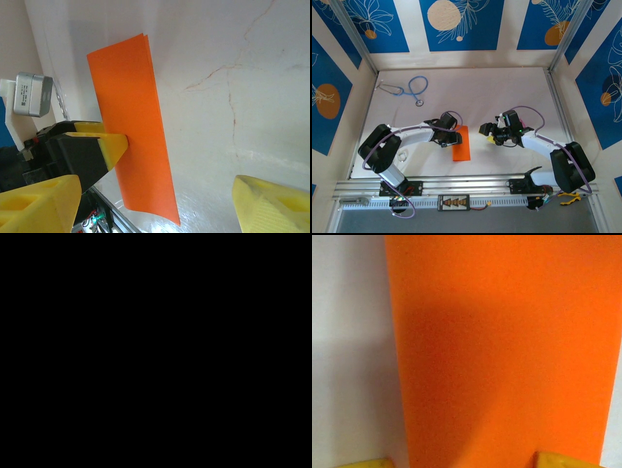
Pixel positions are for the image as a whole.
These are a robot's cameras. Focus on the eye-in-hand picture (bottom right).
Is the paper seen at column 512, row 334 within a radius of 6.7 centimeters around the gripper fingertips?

Yep.

